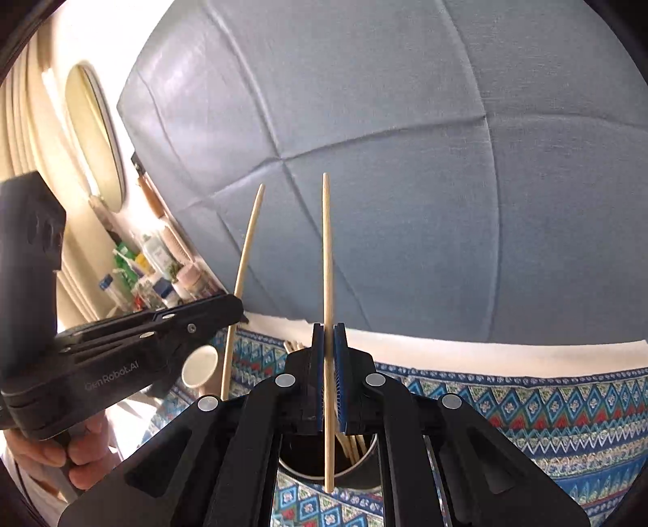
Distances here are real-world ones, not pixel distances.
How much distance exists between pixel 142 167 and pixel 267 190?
1.247ft

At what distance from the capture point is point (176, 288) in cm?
60.1

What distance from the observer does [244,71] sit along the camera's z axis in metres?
0.190

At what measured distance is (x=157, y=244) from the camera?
0.593 meters

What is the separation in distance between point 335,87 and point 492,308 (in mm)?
291

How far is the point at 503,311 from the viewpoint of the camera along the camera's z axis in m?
0.244

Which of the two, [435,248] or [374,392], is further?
[435,248]

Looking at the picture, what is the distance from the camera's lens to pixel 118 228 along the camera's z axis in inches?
30.35

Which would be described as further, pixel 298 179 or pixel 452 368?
pixel 452 368

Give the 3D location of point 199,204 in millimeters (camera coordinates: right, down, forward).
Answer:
(-220, -116, 393)

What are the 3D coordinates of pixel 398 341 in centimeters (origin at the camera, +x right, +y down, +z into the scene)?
(12.2, 11.7, 38.3)

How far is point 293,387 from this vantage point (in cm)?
7.4

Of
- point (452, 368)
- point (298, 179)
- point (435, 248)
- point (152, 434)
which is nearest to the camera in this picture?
point (435, 248)

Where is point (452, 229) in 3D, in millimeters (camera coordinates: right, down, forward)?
(123, -39, 213)

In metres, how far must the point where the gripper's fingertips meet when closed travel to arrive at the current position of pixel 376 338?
0.300

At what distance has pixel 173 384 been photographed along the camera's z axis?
47.4 centimetres

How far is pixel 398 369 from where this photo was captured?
34.5 cm

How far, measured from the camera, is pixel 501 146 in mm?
140

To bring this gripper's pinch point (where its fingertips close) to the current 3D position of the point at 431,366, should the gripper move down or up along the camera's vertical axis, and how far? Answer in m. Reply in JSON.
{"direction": "down", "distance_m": 0.106}

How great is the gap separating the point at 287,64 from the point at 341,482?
0.352m

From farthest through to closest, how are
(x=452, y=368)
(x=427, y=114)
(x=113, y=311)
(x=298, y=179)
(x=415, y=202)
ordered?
1. (x=113, y=311)
2. (x=452, y=368)
3. (x=298, y=179)
4. (x=415, y=202)
5. (x=427, y=114)

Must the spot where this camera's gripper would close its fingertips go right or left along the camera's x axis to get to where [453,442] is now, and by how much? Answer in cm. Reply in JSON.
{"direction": "right", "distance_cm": 3.4}

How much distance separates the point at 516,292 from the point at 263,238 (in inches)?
13.77

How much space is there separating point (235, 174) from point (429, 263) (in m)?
0.264

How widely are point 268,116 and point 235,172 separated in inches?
3.97

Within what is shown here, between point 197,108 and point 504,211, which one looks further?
point 197,108

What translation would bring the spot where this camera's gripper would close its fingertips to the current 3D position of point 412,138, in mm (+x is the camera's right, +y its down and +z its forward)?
(72, -144, 46)
